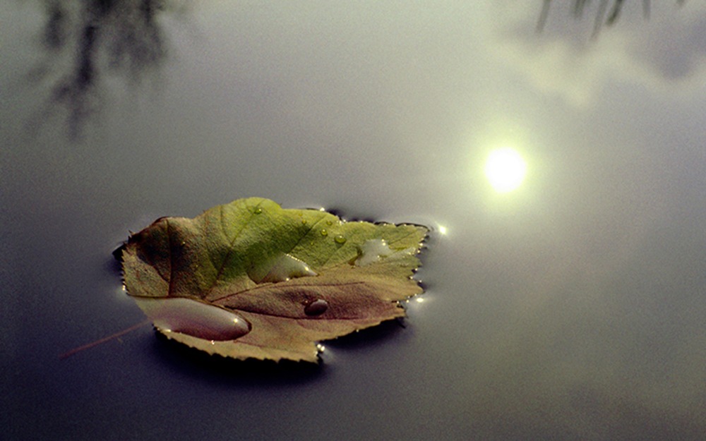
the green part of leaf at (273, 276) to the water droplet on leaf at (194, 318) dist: 2.1 cm
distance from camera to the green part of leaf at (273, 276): 16.7 cm
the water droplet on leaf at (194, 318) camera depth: 15.7 cm
